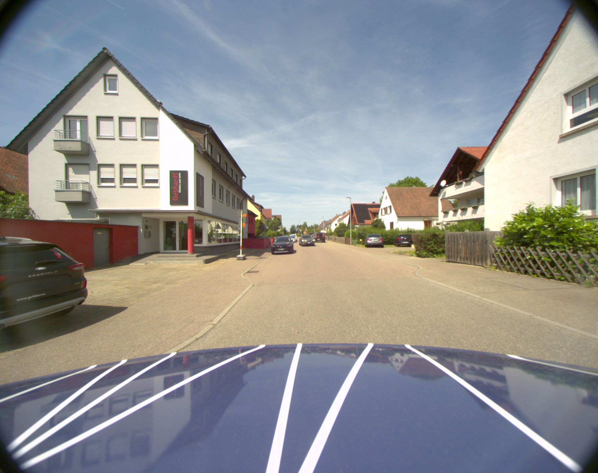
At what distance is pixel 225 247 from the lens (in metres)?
18.8

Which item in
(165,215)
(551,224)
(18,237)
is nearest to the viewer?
(551,224)

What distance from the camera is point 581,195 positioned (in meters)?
6.58

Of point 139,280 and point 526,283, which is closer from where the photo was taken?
point 526,283

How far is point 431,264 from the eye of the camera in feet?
33.1

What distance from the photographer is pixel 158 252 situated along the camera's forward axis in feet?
45.8

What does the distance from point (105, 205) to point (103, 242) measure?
299cm

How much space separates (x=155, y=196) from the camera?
40.6 ft

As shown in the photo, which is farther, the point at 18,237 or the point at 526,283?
the point at 18,237

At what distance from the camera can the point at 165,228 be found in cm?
1473

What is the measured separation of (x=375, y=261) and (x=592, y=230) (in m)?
7.82

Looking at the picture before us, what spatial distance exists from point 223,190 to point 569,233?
1917cm

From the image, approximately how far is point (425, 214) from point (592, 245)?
1124 inches

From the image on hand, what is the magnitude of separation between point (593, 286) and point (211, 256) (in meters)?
15.9

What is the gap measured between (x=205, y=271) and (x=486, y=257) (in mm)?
11610

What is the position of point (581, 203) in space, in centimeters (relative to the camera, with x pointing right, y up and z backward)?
(884, 110, -660)

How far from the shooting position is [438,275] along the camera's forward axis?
7.69 meters

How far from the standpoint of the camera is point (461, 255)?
29.0 feet

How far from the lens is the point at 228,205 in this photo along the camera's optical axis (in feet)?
63.7

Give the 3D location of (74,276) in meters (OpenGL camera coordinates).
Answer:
(-4.40, -0.74, -4.09)

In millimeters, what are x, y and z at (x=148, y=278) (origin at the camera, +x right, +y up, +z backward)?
(-6229, -1621, -8635)

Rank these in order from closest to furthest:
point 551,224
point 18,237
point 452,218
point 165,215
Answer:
point 551,224, point 18,237, point 165,215, point 452,218

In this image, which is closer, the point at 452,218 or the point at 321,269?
the point at 321,269
